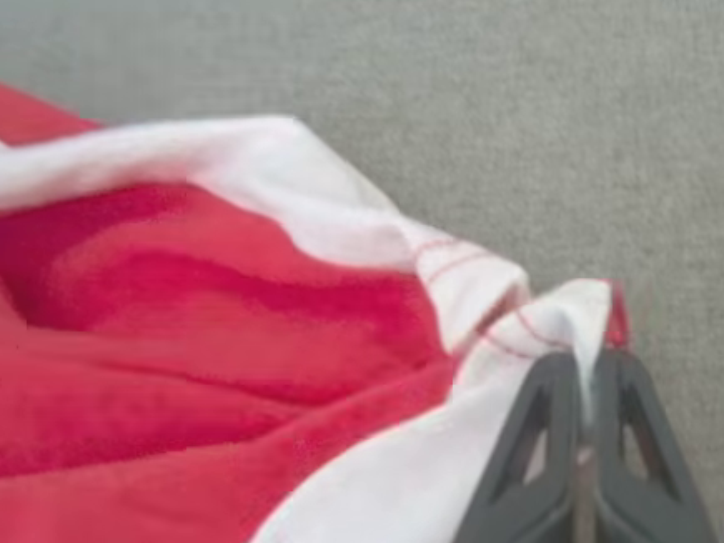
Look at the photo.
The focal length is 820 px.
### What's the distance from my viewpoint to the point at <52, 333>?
187 mm

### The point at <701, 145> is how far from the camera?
172 mm

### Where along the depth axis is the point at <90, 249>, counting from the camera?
200 mm

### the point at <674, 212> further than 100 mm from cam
yes

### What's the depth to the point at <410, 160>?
202 mm

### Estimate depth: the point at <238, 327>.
179 mm

